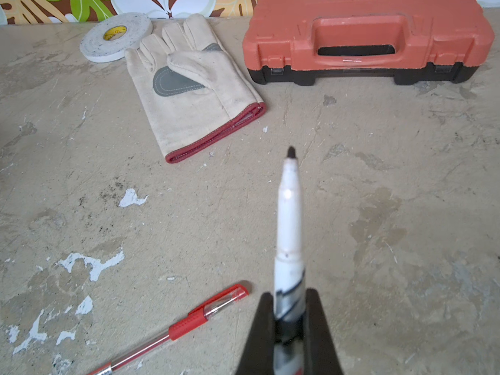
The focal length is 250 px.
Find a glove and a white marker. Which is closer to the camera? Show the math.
Glove: at (199, 99), depth ≈ 31.4 cm
White marker: at (288, 279), depth ≈ 7.9 cm
Depths: 7.9 < 31.4
Answer: white marker
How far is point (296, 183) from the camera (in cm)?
8.6
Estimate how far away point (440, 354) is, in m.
0.174
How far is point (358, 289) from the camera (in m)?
0.200
